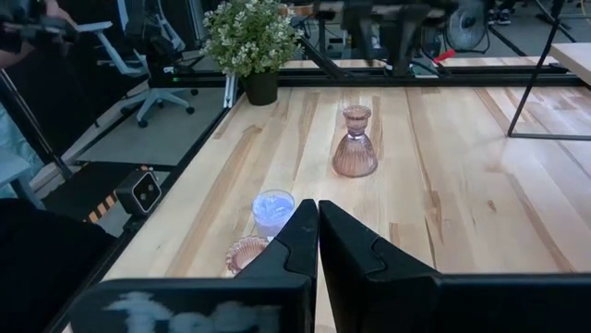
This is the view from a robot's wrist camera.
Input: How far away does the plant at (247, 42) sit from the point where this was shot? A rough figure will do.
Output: approx. 54 cm
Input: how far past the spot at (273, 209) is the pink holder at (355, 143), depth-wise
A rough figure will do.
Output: approx. 8 cm
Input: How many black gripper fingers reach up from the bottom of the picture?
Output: There are two black gripper fingers.
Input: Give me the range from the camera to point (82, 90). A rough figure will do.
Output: approx. 227 cm
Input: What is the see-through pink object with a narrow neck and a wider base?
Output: A pink glass vase
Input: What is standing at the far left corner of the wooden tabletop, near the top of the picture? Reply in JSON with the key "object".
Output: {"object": "potted plant"}
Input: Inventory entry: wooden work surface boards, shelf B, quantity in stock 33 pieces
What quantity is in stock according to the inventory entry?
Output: 33 pieces
